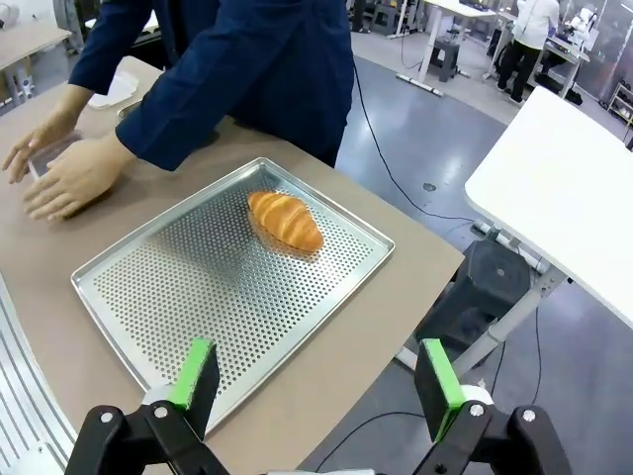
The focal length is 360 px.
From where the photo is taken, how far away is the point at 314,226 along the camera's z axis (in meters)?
0.528

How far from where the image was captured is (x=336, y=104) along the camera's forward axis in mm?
695

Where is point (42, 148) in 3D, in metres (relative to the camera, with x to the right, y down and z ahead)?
(-0.541, -0.187, 0.536)

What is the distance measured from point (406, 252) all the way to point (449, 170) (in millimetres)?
1934

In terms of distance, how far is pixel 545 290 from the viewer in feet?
2.499

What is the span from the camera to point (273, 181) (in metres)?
0.630

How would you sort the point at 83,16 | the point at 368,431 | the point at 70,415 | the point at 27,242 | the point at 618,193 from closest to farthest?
the point at 70,415
the point at 27,242
the point at 618,193
the point at 368,431
the point at 83,16

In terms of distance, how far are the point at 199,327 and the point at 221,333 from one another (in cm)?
3.0

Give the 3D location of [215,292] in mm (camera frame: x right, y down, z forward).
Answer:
(-139, 65, 471)

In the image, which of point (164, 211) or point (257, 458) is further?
point (164, 211)

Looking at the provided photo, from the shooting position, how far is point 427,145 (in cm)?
243.4

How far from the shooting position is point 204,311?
45.1 cm

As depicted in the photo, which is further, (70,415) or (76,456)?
(70,415)

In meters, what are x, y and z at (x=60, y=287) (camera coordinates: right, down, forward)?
(-0.383, 0.064, 0.435)

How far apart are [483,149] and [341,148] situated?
1190 millimetres

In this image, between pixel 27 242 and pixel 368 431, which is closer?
pixel 27 242

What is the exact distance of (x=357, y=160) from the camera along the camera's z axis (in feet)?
7.134

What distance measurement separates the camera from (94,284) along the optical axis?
44.7cm

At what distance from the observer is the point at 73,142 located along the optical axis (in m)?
0.588

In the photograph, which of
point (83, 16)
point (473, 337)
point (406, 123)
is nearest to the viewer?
point (473, 337)

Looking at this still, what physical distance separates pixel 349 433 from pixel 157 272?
998 mm

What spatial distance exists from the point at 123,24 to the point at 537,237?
93.2 cm

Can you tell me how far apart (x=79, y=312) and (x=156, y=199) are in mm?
237
